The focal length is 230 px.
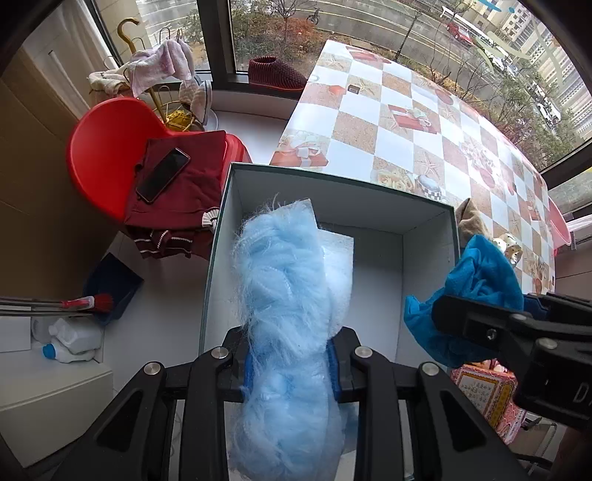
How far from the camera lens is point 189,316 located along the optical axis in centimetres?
73.9

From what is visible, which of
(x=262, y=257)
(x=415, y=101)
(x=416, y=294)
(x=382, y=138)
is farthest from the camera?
(x=415, y=101)

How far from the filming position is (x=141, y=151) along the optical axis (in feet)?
1.596

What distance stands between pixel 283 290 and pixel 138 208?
554 millimetres

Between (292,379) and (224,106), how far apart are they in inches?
44.65

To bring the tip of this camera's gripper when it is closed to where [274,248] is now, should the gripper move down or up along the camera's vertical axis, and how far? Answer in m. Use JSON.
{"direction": "up", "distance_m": 0.036}

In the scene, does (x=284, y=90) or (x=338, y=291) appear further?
(x=284, y=90)

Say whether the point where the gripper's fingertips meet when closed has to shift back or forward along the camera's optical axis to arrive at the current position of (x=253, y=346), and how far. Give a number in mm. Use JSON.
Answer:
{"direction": "back", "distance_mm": 50}

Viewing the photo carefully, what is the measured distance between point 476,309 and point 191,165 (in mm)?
618

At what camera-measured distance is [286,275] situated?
0.088 m

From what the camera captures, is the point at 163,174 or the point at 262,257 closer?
the point at 262,257

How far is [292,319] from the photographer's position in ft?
0.266

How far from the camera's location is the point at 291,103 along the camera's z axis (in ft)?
2.676

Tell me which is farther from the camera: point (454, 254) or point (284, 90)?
point (284, 90)

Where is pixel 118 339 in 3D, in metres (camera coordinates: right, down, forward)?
(-0.708, 0.358, 0.686)

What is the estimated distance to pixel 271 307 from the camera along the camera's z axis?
0.272 ft

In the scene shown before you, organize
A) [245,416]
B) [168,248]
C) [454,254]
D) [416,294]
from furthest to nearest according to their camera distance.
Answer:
[168,248]
[416,294]
[454,254]
[245,416]

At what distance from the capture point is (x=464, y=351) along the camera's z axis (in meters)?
0.079

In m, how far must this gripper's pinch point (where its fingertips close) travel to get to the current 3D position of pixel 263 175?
0.103

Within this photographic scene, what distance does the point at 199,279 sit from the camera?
2.518 feet

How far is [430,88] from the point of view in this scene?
32.8 centimetres

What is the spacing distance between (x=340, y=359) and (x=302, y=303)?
26mm

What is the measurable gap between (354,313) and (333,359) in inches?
6.85

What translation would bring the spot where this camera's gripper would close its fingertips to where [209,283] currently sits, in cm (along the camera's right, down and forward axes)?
(-5.3, -1.4, 1.2)

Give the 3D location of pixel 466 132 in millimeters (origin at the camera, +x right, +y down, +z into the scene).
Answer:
(375, -255, 322)

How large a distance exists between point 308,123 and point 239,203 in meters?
0.171

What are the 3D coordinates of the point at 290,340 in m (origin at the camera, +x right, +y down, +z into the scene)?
(0.000, 0.031, 0.077)
